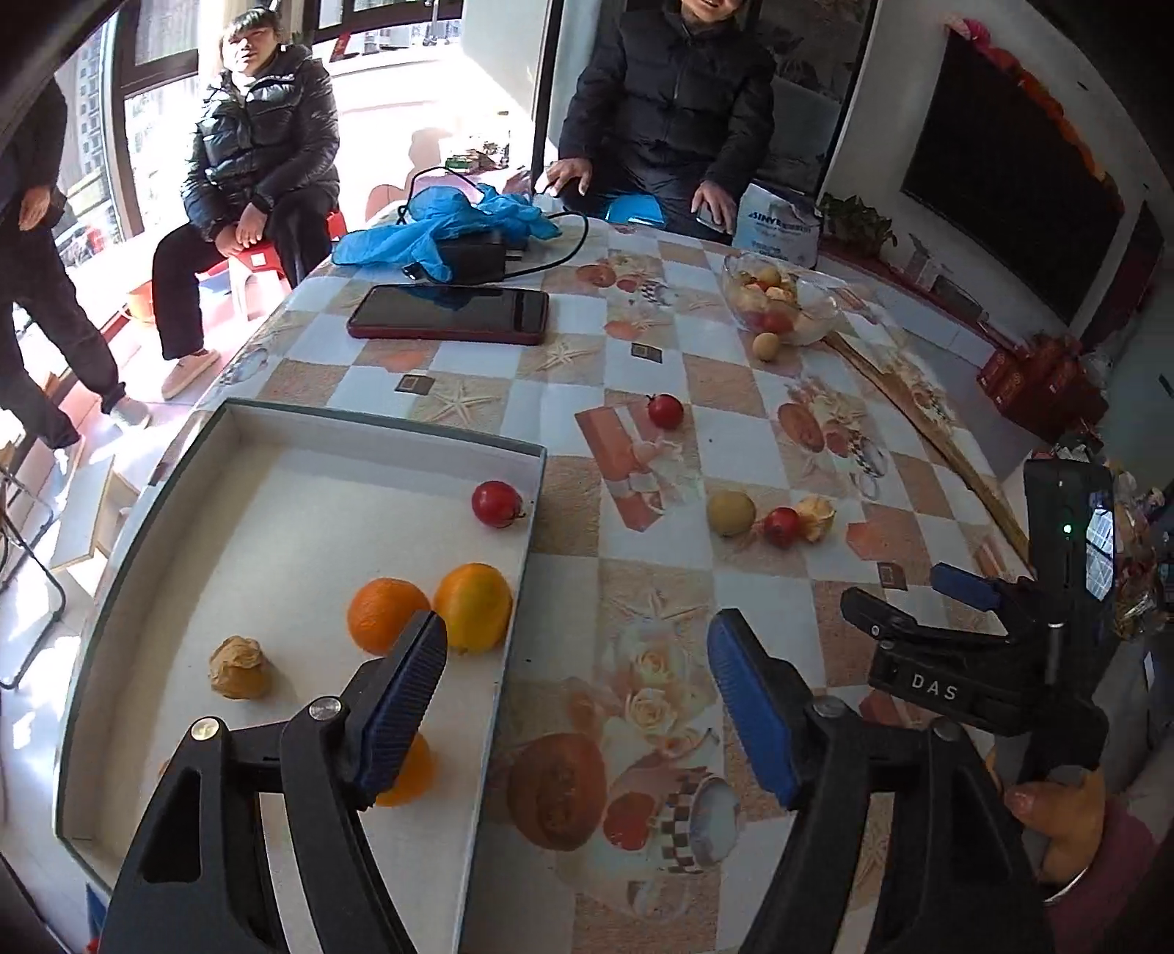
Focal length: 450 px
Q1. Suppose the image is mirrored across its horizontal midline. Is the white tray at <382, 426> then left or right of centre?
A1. left

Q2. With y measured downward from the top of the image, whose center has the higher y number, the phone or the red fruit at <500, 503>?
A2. the red fruit

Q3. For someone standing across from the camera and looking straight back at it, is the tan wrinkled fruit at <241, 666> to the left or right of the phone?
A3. right

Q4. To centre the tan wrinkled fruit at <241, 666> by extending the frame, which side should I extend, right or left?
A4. left

